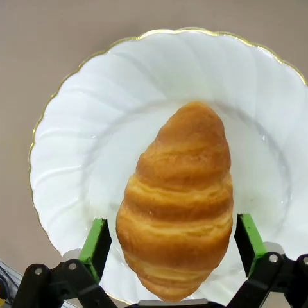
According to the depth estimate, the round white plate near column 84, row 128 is 5.3 inches from the camera.
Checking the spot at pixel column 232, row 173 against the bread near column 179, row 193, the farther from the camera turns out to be the spot at pixel column 232, row 173.
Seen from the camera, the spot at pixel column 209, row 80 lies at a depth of 4.6 inches.
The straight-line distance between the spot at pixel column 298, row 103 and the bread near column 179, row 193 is 3.3 inches.
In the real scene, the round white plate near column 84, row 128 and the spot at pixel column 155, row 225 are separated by 2.8 inches, point to point.
